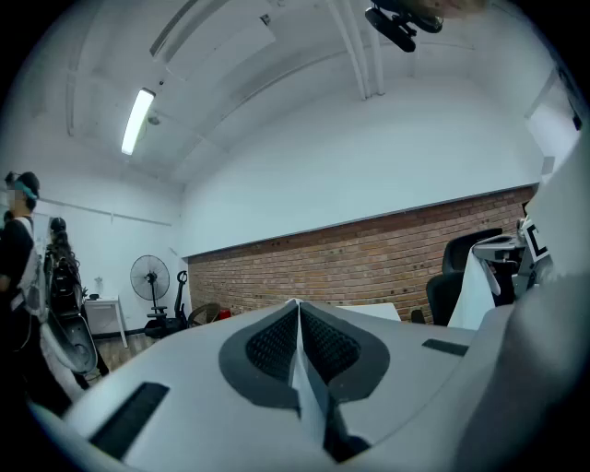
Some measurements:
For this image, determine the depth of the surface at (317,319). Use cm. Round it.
8
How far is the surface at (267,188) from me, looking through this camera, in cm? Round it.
149
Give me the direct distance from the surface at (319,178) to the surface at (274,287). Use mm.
1223
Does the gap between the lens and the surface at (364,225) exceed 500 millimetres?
yes
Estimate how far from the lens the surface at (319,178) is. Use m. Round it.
1.23
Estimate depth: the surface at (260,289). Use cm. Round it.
156
